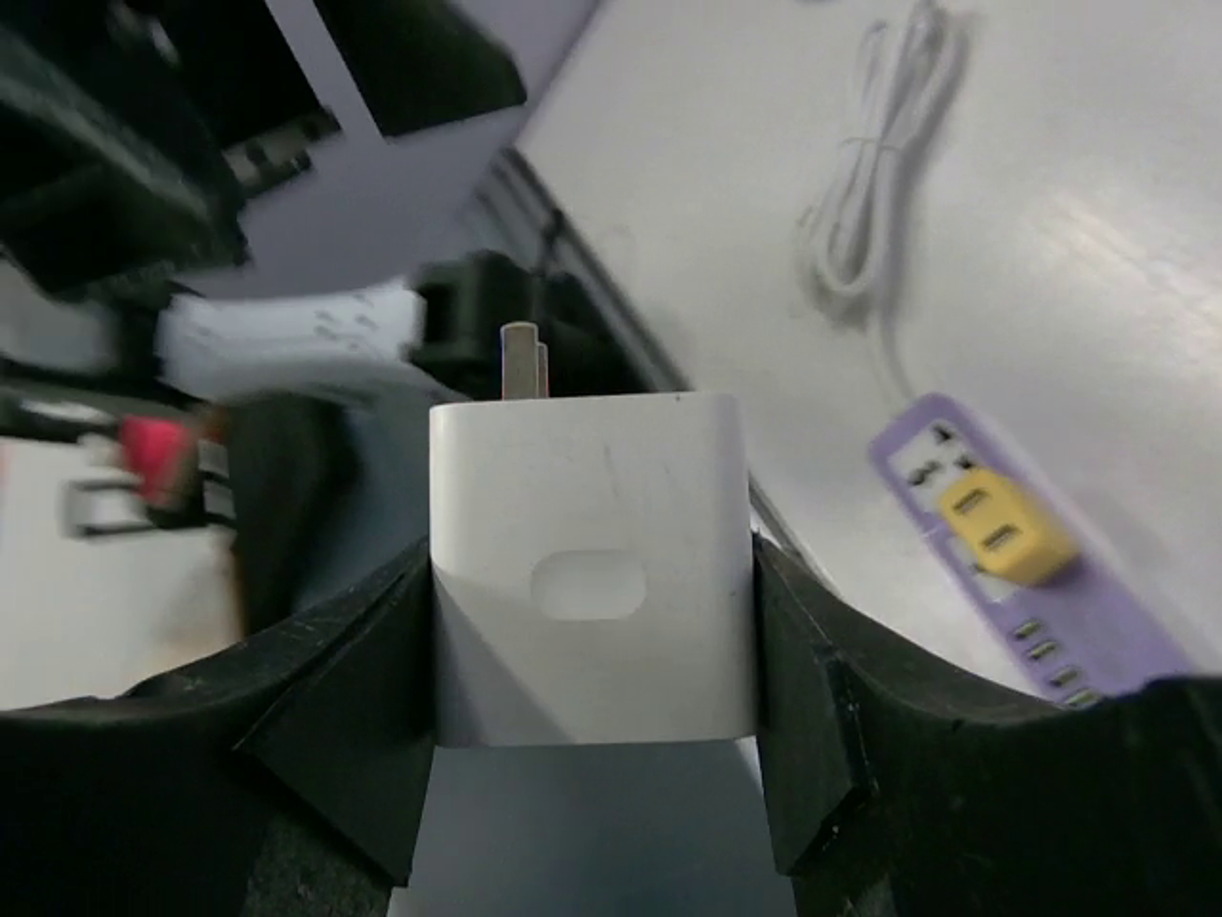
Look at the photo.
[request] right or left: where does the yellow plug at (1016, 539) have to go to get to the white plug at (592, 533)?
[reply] left
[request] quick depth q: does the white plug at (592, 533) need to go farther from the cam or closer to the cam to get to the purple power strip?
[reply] farther
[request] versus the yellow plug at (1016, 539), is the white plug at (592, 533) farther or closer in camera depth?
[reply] closer
